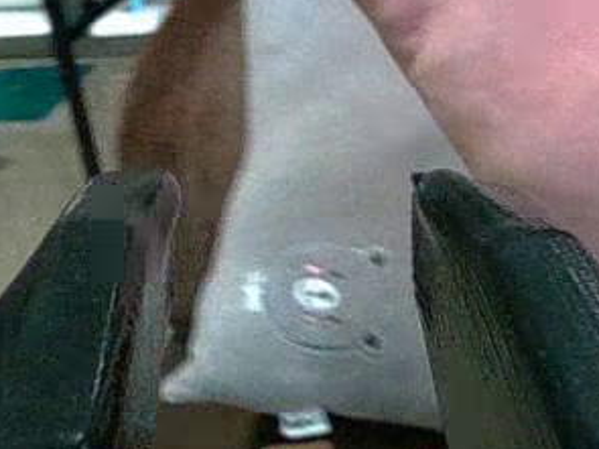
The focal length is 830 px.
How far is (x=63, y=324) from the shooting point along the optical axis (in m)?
0.07

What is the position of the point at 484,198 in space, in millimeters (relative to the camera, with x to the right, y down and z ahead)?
(19, -3, 89)

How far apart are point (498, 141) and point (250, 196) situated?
0.33 m

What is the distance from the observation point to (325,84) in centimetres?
61.6

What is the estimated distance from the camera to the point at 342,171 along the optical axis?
0.58m

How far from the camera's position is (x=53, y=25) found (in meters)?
1.19

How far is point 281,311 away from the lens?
55.0 cm

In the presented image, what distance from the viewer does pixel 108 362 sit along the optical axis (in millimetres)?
64

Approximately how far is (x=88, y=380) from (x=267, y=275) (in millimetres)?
499

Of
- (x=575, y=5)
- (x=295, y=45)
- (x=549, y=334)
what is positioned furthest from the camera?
(x=295, y=45)

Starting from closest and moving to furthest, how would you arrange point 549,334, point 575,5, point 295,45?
point 549,334
point 575,5
point 295,45

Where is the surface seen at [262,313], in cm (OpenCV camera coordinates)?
(-2.5, 5.7, 55.1)

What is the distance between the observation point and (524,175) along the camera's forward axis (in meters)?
0.28

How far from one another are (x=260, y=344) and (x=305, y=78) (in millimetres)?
205

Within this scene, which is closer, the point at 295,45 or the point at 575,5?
the point at 575,5

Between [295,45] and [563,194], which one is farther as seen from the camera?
[295,45]

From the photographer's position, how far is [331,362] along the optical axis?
1.812ft

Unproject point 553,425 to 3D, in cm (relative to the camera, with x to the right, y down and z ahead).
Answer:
(1.8, 1.5, 6.5)

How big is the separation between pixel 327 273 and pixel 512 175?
281mm

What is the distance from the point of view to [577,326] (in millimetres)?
69

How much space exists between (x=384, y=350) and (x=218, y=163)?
8.65 inches

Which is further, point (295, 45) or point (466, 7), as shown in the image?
point (295, 45)
